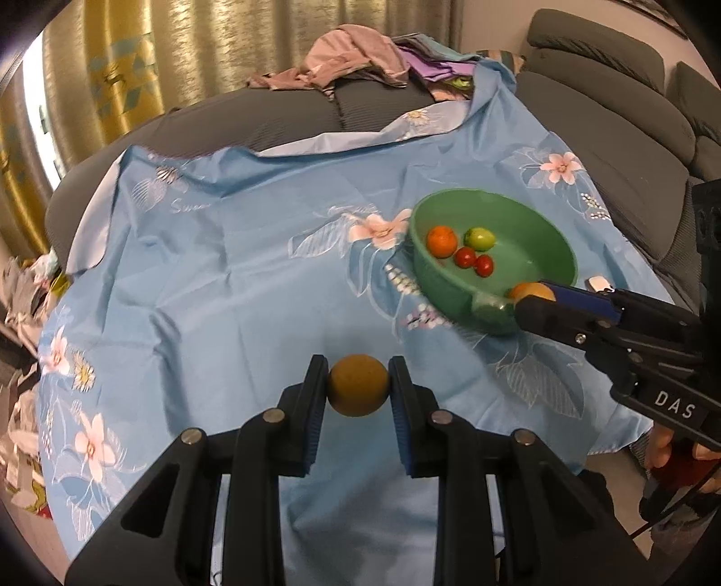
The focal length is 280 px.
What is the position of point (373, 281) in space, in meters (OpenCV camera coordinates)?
(0.014, -0.016, 0.321)

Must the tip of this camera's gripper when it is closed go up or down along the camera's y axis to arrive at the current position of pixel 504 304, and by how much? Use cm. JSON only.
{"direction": "up", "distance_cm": 2.7}

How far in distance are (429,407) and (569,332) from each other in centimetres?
7.6

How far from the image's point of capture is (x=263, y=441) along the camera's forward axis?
0.211 ft

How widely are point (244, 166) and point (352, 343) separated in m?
0.424

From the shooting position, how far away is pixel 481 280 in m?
0.329

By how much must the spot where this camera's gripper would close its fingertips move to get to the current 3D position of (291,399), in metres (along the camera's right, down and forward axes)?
(-0.024, 0.001, -0.042)

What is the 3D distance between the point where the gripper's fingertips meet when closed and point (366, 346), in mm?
147

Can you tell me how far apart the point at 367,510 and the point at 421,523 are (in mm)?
47

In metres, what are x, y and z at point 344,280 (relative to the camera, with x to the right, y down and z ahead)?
(-0.020, -0.017, 0.332)

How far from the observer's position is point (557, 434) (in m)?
0.193

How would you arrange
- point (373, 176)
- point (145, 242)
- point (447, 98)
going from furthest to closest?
point (447, 98), point (373, 176), point (145, 242)

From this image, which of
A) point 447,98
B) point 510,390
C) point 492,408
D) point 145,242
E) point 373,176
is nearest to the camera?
point 492,408

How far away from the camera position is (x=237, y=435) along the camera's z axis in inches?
2.65

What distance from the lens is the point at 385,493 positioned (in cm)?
16.4

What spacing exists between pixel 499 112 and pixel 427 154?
12.73 inches

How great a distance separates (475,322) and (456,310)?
0.022 m

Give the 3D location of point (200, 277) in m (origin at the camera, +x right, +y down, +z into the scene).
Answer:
(-0.200, -0.021, 0.302)

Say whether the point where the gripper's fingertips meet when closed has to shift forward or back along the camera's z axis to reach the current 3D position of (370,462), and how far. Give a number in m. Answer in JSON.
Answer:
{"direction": "forward", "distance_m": 0.055}

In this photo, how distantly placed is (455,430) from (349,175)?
517 mm

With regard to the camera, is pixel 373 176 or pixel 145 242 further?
pixel 373 176

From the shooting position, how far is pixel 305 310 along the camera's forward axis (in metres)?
0.306

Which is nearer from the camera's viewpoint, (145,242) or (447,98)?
(145,242)

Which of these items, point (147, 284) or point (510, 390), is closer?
point (510, 390)

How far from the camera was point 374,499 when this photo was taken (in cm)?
16.0

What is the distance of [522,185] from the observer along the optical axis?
1.762 ft

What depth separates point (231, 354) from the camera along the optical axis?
27.0cm
